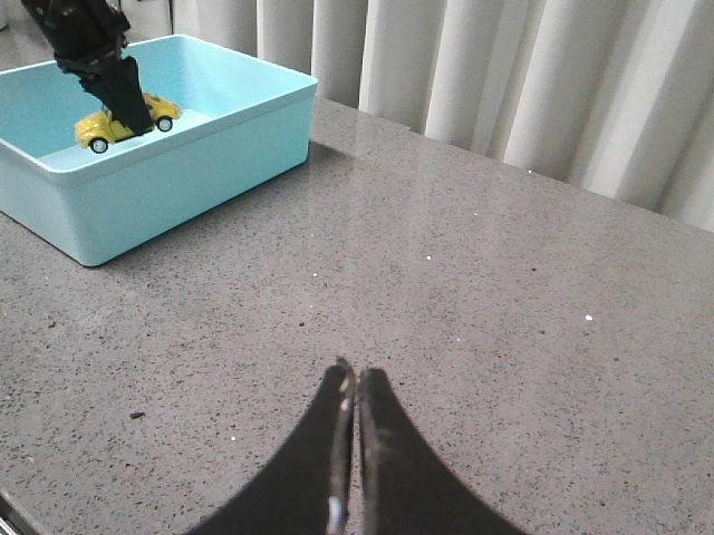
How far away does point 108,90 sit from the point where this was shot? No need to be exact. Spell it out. Twenty inches
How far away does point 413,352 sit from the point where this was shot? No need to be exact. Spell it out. Seventeen inches
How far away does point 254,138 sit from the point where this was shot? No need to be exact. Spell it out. Twenty-two inches
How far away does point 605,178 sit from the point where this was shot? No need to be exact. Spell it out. Twenty-seven inches
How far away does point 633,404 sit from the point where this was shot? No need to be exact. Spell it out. Sixteen inches
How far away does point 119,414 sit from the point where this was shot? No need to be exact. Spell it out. Fourteen inches
